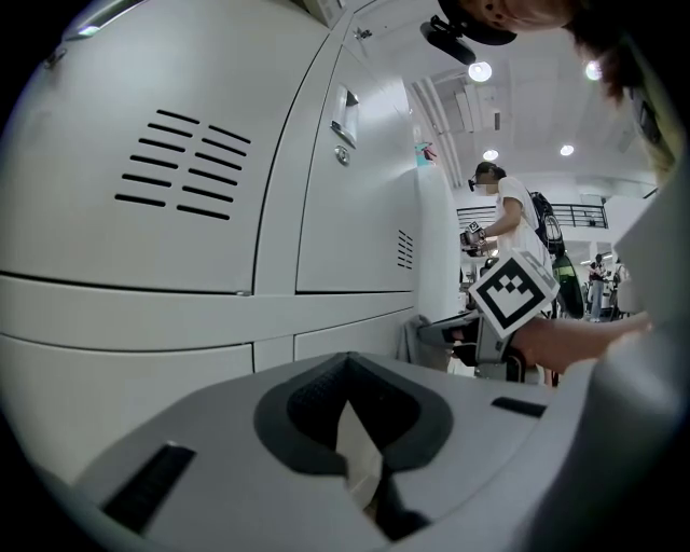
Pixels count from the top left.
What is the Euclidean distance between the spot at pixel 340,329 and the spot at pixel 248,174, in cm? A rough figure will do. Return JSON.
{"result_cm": 14}
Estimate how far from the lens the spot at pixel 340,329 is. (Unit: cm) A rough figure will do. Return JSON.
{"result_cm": 15}
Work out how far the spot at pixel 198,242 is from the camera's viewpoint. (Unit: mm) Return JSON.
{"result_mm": 66}
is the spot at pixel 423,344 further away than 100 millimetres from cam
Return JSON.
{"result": true}
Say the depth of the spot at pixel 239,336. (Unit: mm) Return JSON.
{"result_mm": 83}
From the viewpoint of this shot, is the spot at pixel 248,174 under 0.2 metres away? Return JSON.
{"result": true}
